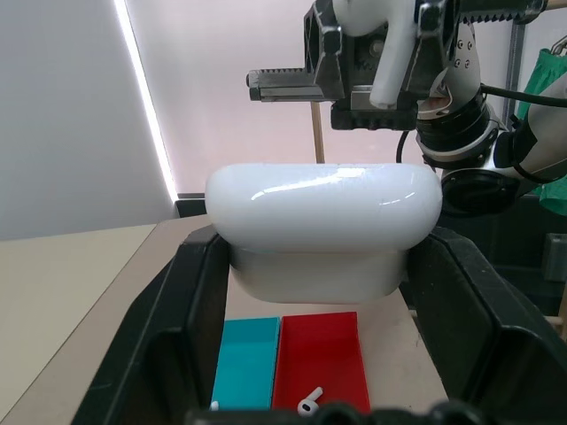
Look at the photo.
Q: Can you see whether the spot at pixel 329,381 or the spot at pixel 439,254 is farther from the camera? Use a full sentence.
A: When the spot at pixel 329,381 and the spot at pixel 439,254 are compared by camera distance, the farther is the spot at pixel 329,381.
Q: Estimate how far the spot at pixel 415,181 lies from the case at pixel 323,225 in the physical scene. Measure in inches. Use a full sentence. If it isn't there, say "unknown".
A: Measured point to point, the case at pixel 323,225 and the spot at pixel 415,181 are 0.9 inches apart.
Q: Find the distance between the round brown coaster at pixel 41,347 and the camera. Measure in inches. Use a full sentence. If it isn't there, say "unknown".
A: unknown
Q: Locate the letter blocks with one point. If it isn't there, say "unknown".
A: unknown
